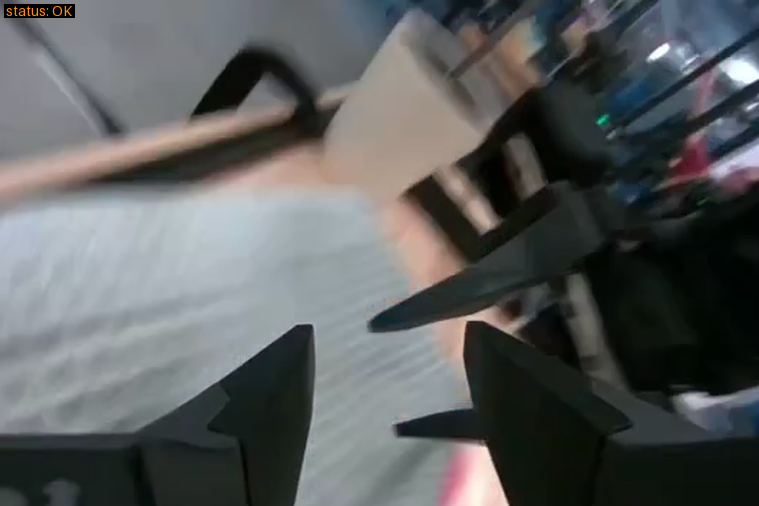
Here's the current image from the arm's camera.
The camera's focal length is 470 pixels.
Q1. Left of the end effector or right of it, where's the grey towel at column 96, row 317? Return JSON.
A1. {"result": "left"}

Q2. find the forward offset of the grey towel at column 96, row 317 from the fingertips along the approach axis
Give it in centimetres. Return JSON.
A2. {"result_cm": 10.9}

